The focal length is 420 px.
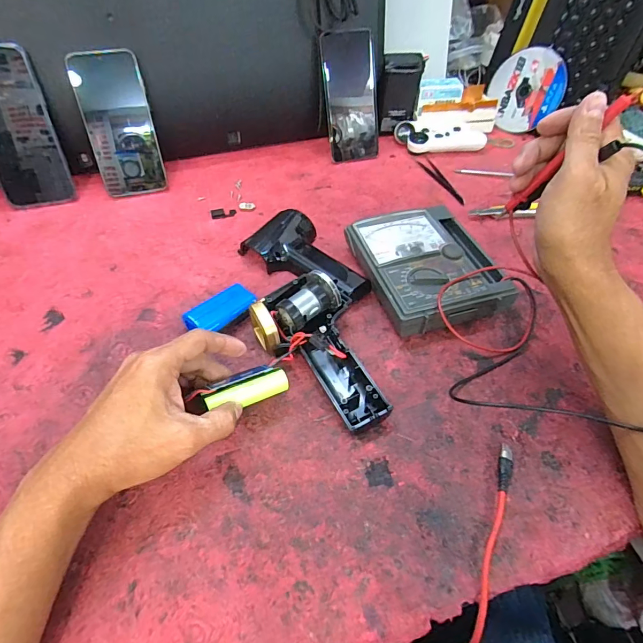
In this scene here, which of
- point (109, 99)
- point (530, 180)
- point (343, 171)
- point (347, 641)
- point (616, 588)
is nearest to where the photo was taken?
point (347, 641)

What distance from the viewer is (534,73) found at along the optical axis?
623 mm

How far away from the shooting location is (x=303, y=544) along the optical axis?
0.281 m

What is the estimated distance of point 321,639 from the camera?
0.248 meters

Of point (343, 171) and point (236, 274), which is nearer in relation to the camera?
point (236, 274)

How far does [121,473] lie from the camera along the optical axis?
250 millimetres

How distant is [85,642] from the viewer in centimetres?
24.4

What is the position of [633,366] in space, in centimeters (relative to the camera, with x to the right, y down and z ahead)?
(21.1, 3.1, 28.5)

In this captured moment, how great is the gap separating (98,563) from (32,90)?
1.642 feet

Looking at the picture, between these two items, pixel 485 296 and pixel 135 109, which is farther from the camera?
pixel 135 109

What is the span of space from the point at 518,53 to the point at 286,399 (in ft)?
2.074

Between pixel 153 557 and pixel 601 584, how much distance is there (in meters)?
0.833

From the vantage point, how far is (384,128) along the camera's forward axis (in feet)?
2.138

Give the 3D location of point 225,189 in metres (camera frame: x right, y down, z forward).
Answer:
(-0.128, -0.176, 0.563)

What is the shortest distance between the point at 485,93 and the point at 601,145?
473mm

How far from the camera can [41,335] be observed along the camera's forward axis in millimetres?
392

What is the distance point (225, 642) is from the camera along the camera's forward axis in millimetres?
239

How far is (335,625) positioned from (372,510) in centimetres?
7.2

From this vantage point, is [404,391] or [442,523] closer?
[442,523]

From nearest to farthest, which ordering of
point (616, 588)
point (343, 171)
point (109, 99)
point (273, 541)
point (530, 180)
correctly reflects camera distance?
1. point (273, 541)
2. point (530, 180)
3. point (109, 99)
4. point (343, 171)
5. point (616, 588)

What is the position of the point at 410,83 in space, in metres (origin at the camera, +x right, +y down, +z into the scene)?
(0.130, -0.349, 0.617)

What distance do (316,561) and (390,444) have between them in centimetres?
10.0

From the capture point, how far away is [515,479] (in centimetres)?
31.3
